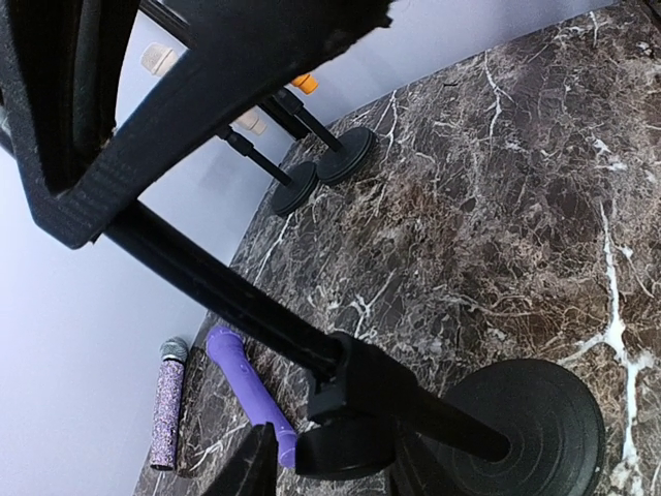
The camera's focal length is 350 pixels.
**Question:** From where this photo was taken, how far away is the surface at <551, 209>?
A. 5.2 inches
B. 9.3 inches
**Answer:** B.

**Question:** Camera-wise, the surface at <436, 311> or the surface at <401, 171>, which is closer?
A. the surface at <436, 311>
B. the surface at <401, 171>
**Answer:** A.

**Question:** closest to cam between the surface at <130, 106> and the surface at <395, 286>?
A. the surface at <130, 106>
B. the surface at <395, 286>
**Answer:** B.

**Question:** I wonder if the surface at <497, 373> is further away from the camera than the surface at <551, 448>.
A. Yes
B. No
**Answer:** A.

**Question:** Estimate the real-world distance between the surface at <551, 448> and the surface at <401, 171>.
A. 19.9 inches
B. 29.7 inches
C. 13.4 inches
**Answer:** C.

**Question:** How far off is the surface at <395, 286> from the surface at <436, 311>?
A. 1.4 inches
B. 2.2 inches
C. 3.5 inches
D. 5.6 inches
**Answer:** B.

